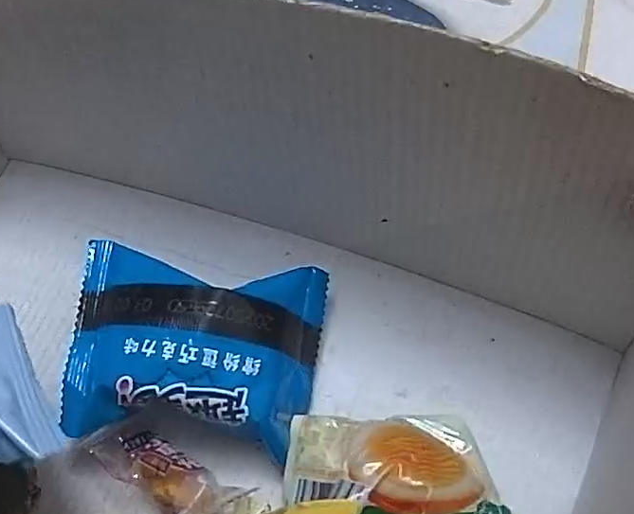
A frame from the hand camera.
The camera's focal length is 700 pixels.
### I'd like the distance from the camera to the point at (203, 129). [mm]
237 mm

### What's the spatial distance between the point at (308, 330) and the box at pixel (337, 95)? [mm]
79 mm

### the depth at the box at pixel (337, 95)? [mm]
198 mm

